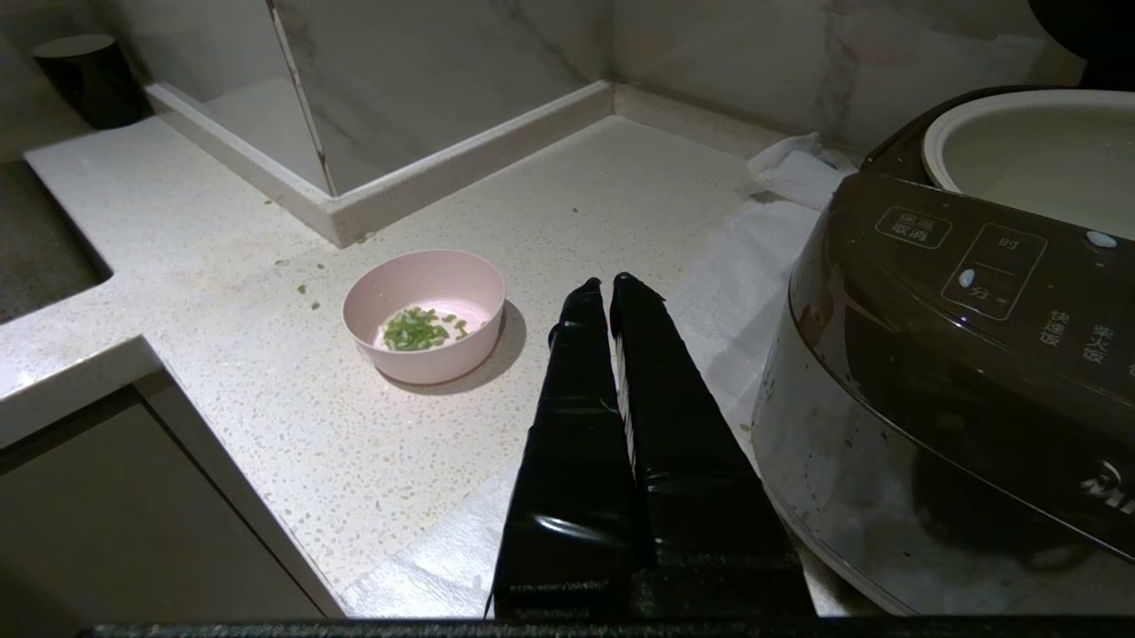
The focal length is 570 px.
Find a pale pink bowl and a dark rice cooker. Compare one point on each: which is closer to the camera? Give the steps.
Pale pink bowl: at (426, 354), depth ~ 37.8 cm
Dark rice cooker: at (930, 373), depth ~ 17.6 cm
Compare the depths: 17.6 < 37.8
Closer to the camera: dark rice cooker
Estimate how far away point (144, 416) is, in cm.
51.5
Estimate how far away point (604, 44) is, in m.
0.717
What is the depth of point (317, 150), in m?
0.500
